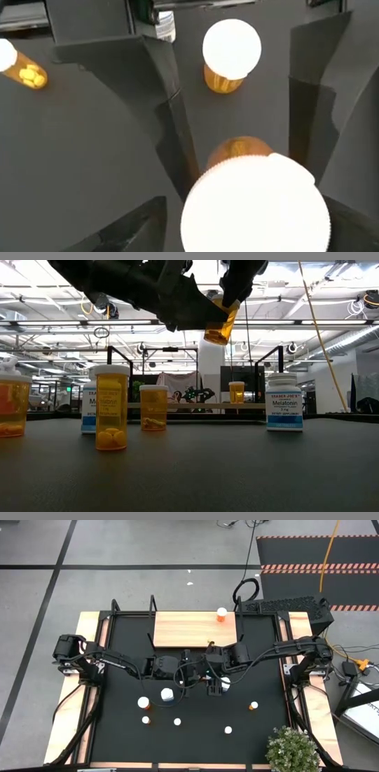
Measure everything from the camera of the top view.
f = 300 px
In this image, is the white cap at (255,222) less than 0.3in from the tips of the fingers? No
